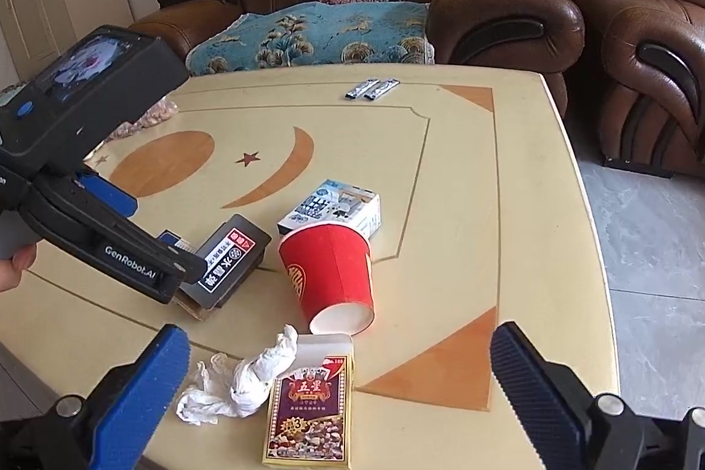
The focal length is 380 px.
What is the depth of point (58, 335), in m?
0.339
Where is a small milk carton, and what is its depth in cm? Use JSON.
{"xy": [344, 203], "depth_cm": 36.7}
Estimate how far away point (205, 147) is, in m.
0.596
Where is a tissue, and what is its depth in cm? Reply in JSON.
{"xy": [225, 389], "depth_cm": 26.5}
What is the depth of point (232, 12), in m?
1.575
